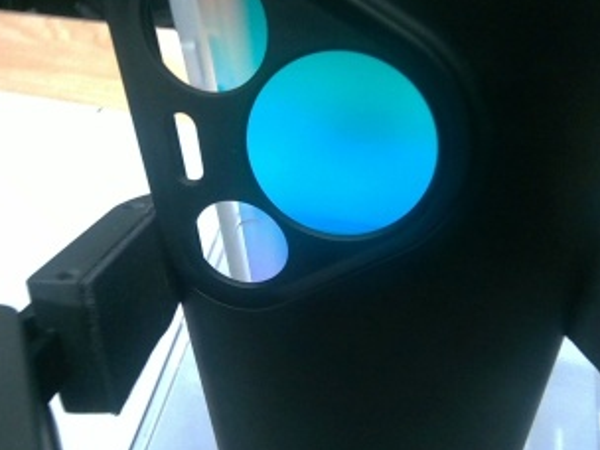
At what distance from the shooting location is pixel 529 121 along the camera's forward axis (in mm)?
65

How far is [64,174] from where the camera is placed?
0.241 metres

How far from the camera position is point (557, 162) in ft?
0.220

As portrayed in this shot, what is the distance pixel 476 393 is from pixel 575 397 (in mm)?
80

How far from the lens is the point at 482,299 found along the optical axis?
7.9 centimetres

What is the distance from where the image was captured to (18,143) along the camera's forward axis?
0.260m

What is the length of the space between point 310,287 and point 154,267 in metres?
0.031

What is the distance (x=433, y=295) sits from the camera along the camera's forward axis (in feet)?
0.263

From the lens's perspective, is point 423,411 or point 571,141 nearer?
point 571,141

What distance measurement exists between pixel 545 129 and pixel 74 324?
0.080 m

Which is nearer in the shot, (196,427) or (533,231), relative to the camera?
(533,231)

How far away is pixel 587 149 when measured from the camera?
6.6 centimetres

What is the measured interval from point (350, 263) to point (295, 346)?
2.3 cm

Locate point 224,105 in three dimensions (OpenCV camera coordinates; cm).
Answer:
(-1.3, -2.0, 7.3)

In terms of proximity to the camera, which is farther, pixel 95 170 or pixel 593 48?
pixel 95 170

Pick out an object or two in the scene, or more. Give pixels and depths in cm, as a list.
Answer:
- black phone case [379,312]: 8.3 cm

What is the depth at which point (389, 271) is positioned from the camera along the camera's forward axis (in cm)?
7.9

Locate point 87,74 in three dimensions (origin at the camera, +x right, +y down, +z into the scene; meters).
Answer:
(-0.155, -0.111, 0.320)
